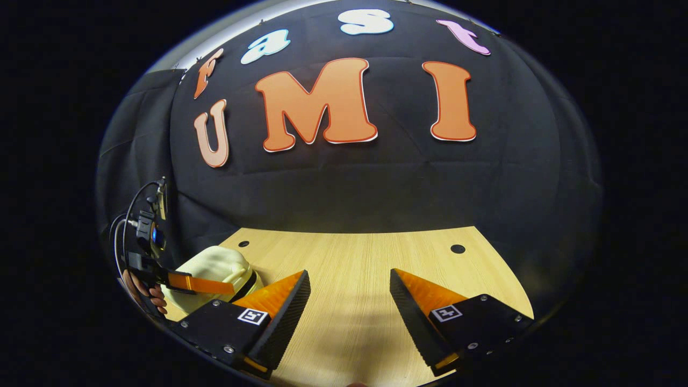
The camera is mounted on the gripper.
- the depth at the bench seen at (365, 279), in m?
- 0.429 m
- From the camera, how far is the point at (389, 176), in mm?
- 504 mm
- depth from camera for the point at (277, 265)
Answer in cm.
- 51.2 cm
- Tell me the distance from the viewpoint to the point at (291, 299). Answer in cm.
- 9.7 cm
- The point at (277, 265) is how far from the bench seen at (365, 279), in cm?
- 29.8 cm
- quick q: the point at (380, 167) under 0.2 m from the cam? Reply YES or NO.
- NO
